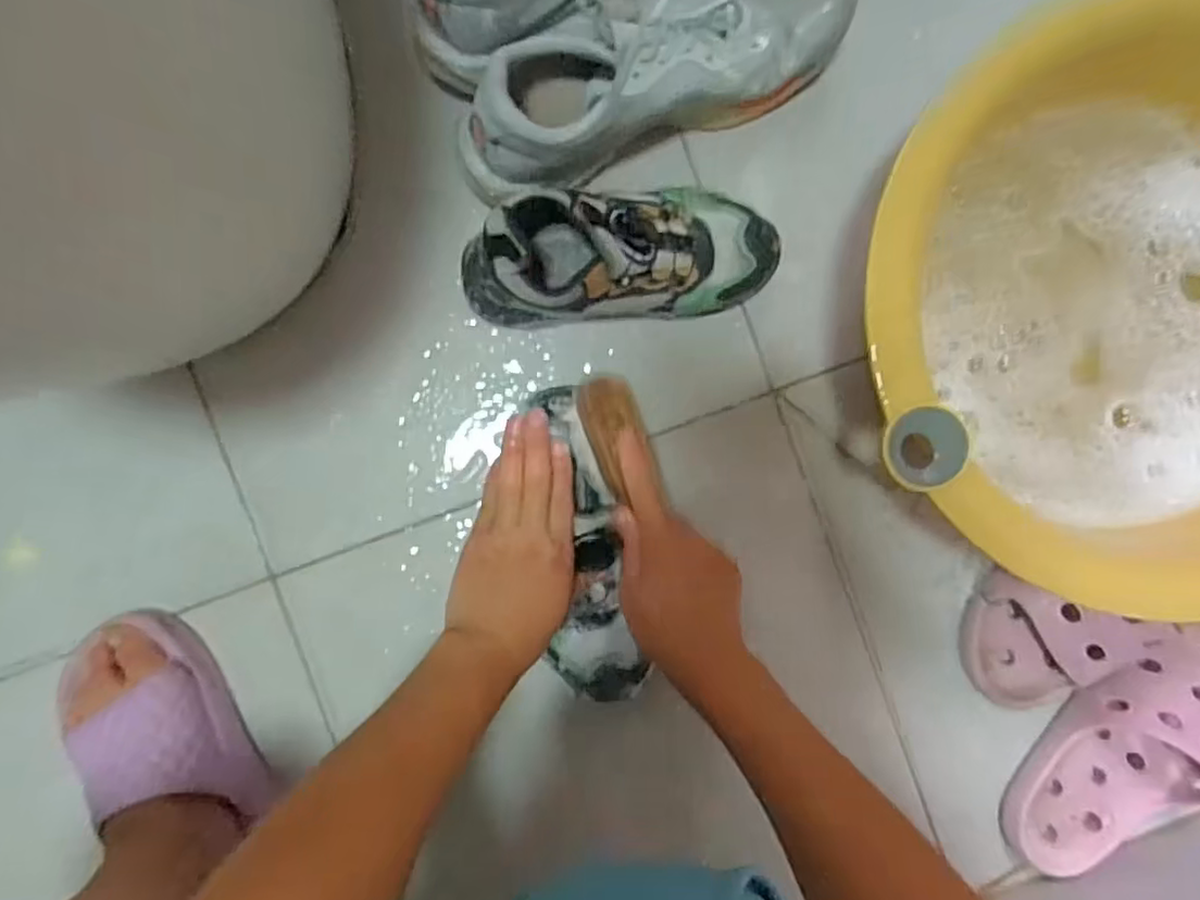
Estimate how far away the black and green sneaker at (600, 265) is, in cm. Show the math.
Opposite edges: (460, 263), (780, 243)
Physical size across the line of sight ~ 21.6 cm
Apparent size = sqrt((780 - 460)**2 + (263 - 243)**2) = 321 px
Focal length ~ 690 px
Depth = focal length * physical size / apparent size = 690 * 21.6 / 321 = 46.4 cm
